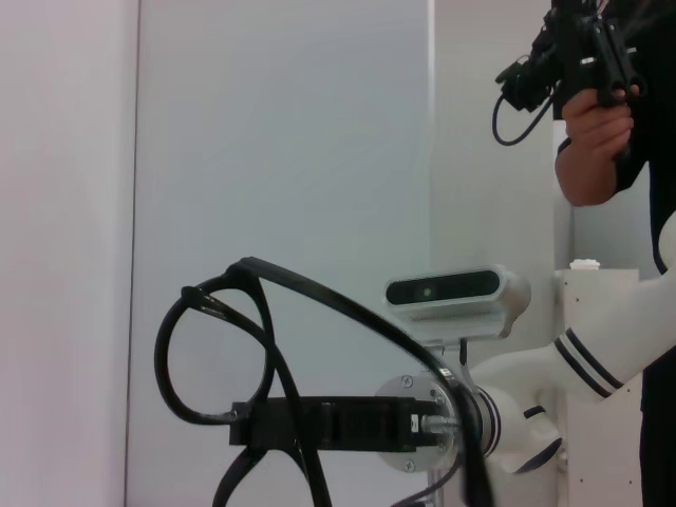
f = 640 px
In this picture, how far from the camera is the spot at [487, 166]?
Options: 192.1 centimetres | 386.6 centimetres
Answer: 192.1 centimetres
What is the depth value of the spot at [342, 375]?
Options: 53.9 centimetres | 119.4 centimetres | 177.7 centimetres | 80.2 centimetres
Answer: 80.2 centimetres
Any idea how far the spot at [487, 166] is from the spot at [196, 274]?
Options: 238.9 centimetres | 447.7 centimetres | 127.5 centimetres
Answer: 127.5 centimetres
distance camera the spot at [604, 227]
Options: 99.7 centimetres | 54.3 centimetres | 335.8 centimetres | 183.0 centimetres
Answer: 335.8 centimetres
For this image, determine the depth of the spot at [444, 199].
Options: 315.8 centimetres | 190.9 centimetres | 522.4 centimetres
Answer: 190.9 centimetres
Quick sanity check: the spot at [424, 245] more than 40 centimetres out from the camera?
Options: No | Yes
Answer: Yes
